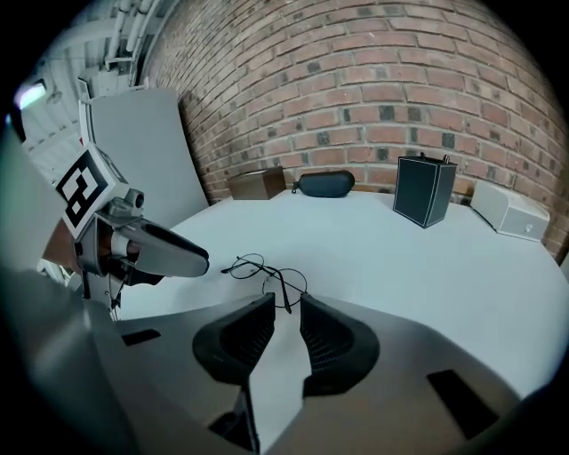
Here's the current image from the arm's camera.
- What is the depth separation between pixel [399, 308] and pixel [234, 195], the farther of the two?
- 439mm
- Compute the depth of pixel [252, 285] in camera coordinates.
- 170mm
- Of pixel [168, 213] and pixel [197, 202], which has the smaller depth?
- pixel [168, 213]
- the depth at pixel [393, 186]?
- 336mm
